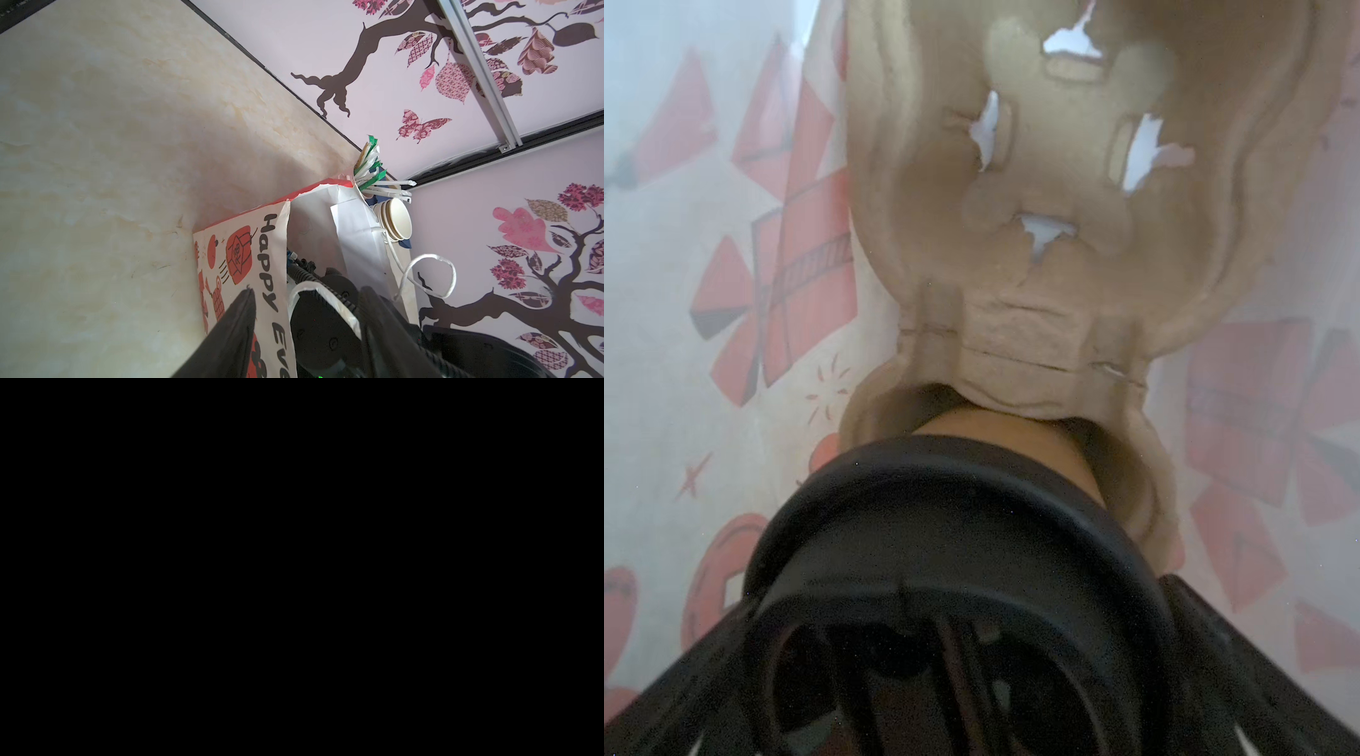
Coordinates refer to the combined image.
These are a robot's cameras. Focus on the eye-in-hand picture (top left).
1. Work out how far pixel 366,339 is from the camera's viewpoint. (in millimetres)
~82mm
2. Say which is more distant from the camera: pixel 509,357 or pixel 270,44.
pixel 270,44
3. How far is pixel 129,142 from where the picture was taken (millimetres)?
~335mm
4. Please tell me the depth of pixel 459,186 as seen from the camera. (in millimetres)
~884mm
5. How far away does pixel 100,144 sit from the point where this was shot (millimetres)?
~310mm
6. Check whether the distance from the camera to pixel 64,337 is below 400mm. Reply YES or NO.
YES
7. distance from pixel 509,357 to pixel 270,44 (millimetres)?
~695mm
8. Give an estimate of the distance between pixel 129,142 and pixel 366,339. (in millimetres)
~410mm
